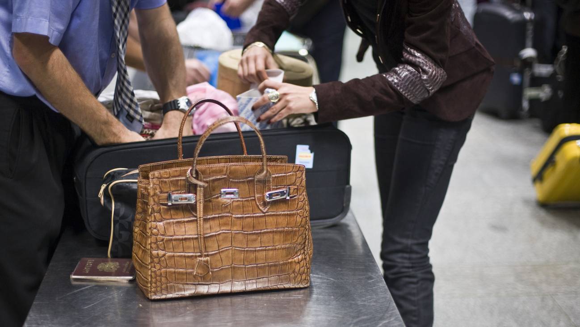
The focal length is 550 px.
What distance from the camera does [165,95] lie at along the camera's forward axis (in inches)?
66.6

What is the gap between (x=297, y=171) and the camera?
1.15 metres

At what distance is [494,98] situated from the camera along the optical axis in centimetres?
432

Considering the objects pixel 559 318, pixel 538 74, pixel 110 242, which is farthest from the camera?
pixel 538 74

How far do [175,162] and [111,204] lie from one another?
240 millimetres

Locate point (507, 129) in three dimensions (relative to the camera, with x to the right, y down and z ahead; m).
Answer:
(1.64, -0.26, 4.17)

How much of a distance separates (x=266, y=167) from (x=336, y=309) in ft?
1.11

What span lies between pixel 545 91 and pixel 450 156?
9.68 feet

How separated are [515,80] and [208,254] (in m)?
3.62

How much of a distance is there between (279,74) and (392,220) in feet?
1.71

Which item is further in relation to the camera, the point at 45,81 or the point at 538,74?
the point at 538,74

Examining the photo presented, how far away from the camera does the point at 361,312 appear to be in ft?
3.82

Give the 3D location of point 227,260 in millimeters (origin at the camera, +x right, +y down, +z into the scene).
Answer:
(-127, 198, 1134)

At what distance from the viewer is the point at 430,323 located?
5.05ft

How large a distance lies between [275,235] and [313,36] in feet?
6.16

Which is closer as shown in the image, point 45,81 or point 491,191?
point 45,81

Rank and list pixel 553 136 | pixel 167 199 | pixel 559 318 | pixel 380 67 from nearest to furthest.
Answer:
pixel 167 199, pixel 380 67, pixel 559 318, pixel 553 136

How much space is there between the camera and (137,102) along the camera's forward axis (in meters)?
1.69

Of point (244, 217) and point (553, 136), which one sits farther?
point (553, 136)

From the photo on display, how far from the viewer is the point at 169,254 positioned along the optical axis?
1.10 metres

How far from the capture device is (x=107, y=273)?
1256 mm

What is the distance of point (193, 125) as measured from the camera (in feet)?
5.49

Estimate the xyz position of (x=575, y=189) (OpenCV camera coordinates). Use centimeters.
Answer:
(148, 14, 288)
